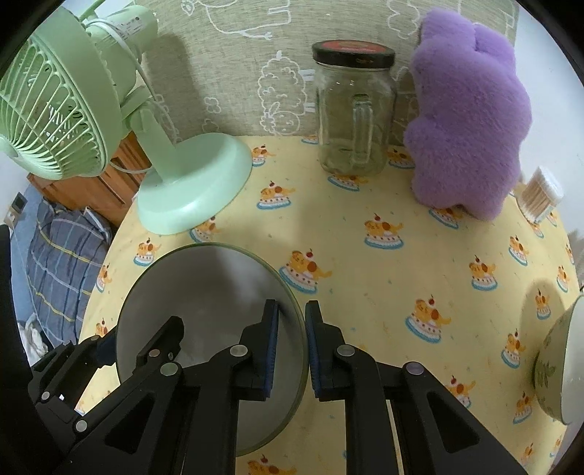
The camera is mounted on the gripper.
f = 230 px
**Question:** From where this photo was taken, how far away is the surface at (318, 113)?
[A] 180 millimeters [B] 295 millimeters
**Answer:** A

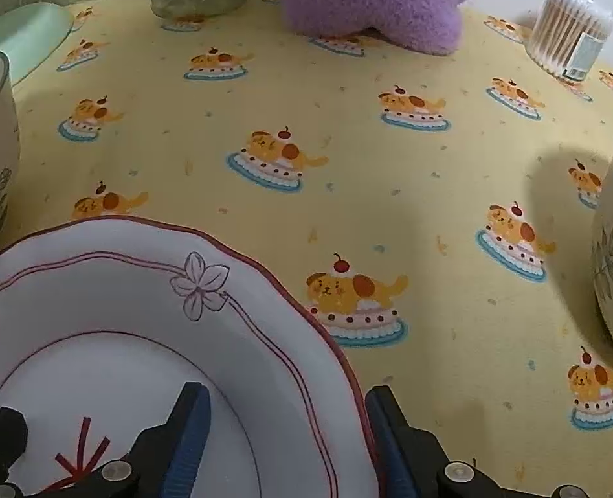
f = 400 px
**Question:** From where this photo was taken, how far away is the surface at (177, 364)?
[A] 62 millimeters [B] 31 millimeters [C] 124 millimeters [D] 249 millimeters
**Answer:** C

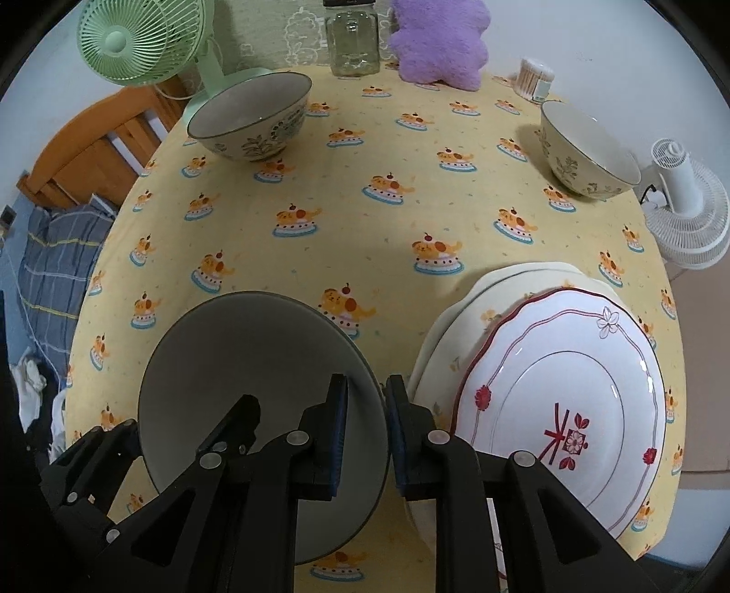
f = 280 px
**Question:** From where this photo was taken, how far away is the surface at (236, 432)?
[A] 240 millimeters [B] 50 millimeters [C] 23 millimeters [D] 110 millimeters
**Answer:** D

